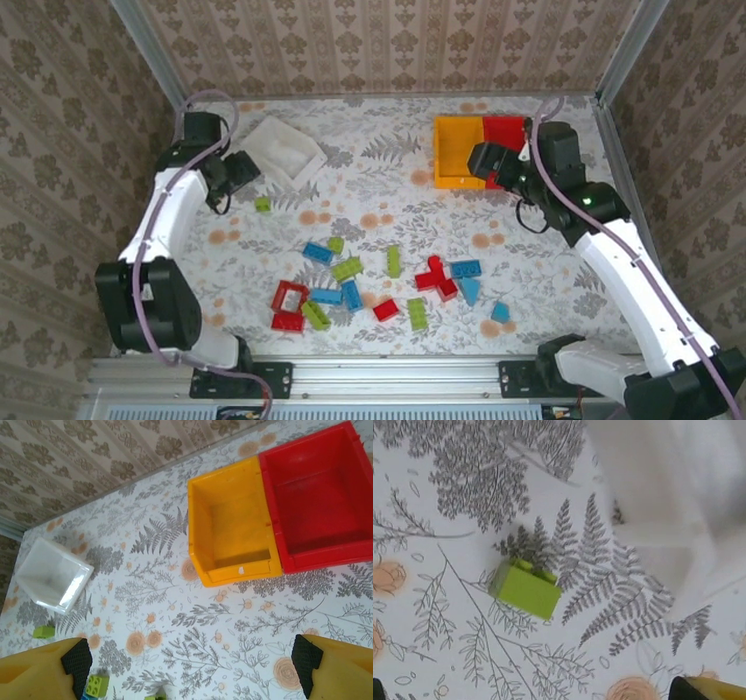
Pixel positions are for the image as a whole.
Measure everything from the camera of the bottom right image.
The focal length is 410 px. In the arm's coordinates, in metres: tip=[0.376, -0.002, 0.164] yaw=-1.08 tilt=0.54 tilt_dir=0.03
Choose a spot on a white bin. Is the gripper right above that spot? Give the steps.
White bin: at (714, 433)
Going straight down, the gripper lands at: (459, 614)
Offset right in the image ≈ 0.173 m
Offset up in the image ≈ 0.116 m
Image right, in the arm's axes = (cos(yaw), sin(yaw)) = (cos(-1.08), sin(-1.08)) = (0.471, -0.882)
Image up, in the arm's axes = (-sin(yaw), cos(yaw)) = (0.882, 0.471)
Move = offset right × image right + offset up × image up = 0.173 × (0.471, -0.882) + 0.116 × (0.882, 0.471) = (0.184, -0.098) m
Goal = tip + move = (0.376, -0.002) + (0.184, -0.098) = (0.560, -0.100) m
Distance to move = √(0.184² + (-0.098)²) = 0.208 m
Lined up (within 0.02 m)? 0.208 ≥ 0.02, so no
